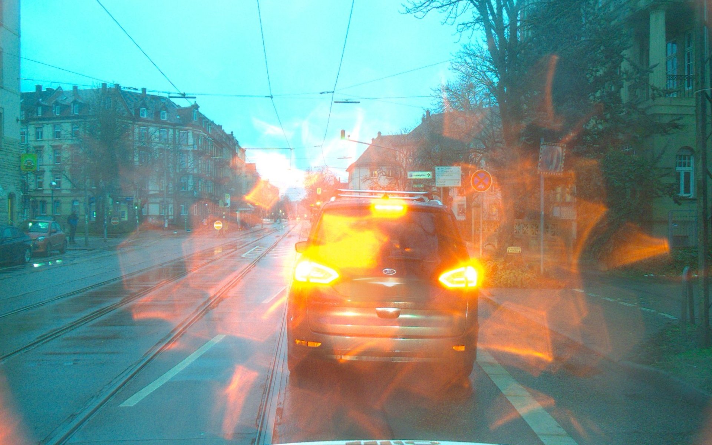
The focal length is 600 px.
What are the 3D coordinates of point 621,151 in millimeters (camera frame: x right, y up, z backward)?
(8830, 2190, -20353)

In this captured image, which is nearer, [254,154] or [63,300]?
[63,300]

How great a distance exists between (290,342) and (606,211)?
13515mm

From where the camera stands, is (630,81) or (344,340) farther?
(630,81)

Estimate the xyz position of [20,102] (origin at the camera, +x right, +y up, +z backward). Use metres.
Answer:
(-21.02, 6.85, -36.84)

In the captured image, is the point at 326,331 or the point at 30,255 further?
the point at 30,255

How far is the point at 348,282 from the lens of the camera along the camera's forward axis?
5112mm

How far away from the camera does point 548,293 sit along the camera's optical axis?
13.0 meters

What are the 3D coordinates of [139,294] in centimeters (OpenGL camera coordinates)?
(-453, -148, -1220)

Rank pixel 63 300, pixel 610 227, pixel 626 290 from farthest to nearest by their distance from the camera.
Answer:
pixel 610 227, pixel 626 290, pixel 63 300

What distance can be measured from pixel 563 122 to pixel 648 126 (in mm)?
3960

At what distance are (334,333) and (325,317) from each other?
149mm

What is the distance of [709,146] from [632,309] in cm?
447

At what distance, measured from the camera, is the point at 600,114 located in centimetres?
2240

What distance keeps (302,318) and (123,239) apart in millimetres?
43089

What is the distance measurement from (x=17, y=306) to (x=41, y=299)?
3.24ft

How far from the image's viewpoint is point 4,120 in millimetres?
34947

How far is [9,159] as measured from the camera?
35.4 meters

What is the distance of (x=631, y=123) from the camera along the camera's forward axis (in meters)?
22.7

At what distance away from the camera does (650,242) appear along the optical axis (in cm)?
2196

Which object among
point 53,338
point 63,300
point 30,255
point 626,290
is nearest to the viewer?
point 53,338

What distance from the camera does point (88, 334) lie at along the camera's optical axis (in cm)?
809

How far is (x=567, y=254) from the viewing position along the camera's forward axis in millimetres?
20014
